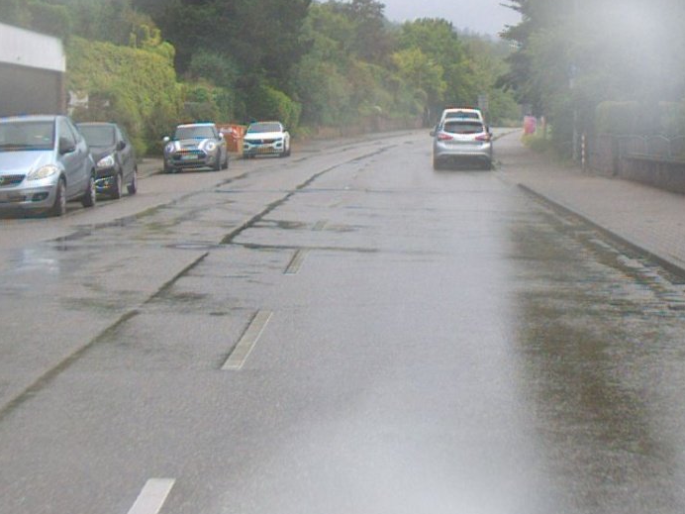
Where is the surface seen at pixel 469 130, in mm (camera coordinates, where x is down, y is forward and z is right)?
(-3664, 48374, 3856)

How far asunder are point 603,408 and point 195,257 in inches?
375

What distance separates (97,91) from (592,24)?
1950 centimetres

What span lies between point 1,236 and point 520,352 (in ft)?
39.7

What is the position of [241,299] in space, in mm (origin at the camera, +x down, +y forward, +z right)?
(338, 13511, -848)

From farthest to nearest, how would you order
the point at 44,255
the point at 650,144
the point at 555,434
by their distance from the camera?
1. the point at 650,144
2. the point at 44,255
3. the point at 555,434

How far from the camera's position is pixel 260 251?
721 inches

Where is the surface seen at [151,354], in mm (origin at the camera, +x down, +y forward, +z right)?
(588, 10330, -1216)

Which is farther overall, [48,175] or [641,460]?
[48,175]

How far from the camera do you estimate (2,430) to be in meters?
8.00

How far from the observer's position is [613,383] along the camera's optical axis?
9.52 m

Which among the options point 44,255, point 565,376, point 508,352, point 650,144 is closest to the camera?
point 565,376

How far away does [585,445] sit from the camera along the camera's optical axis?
7.59 m

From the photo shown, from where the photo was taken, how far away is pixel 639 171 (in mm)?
35673

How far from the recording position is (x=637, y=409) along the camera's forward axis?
8.66 m

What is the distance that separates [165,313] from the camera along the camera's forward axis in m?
12.7

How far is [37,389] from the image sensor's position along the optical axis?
29.3 feet

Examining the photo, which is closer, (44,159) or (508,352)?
(508,352)

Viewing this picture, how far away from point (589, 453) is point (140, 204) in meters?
21.3

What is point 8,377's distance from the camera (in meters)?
9.63

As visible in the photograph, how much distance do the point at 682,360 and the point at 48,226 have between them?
16.6 m

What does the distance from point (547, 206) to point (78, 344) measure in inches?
734

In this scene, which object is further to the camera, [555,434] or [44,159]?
[44,159]
